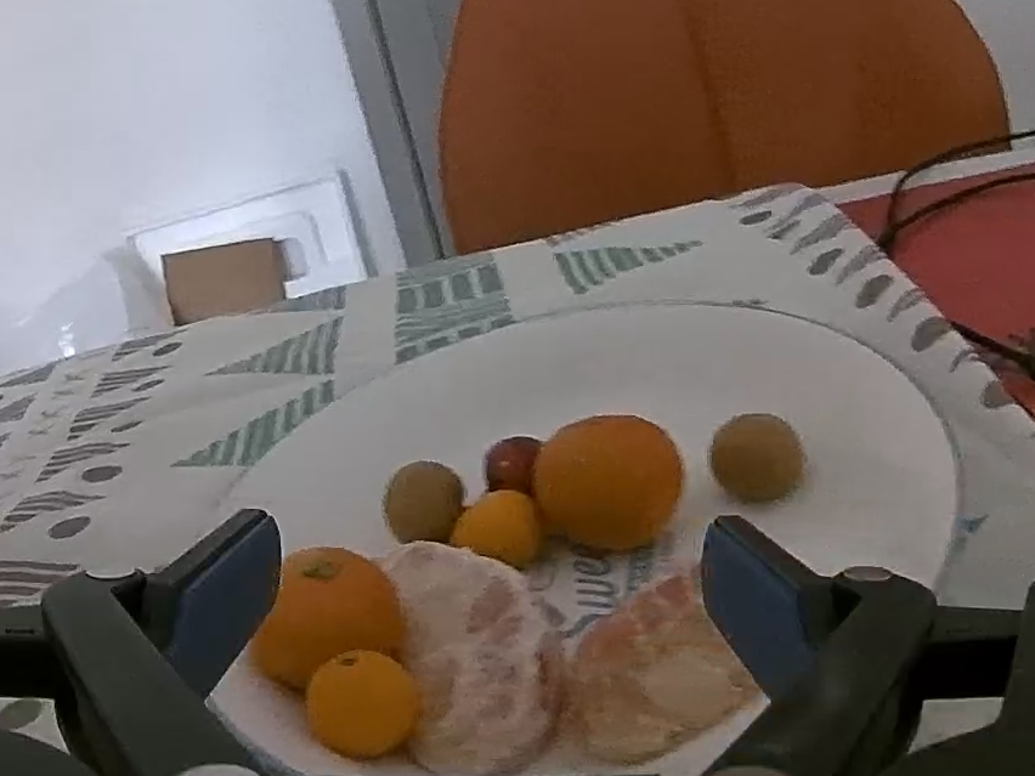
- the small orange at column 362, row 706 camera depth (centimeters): 19
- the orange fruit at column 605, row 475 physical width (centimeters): 4
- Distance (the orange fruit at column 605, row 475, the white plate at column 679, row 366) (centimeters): 7
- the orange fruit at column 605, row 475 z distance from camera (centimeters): 24
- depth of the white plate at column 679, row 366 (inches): 12
